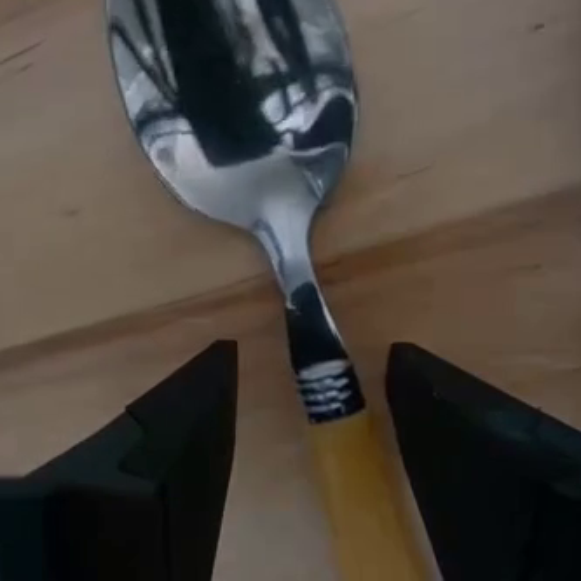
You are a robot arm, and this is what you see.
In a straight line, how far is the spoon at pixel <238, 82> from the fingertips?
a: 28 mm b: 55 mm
b

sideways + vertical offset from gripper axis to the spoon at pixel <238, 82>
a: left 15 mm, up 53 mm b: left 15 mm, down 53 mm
a

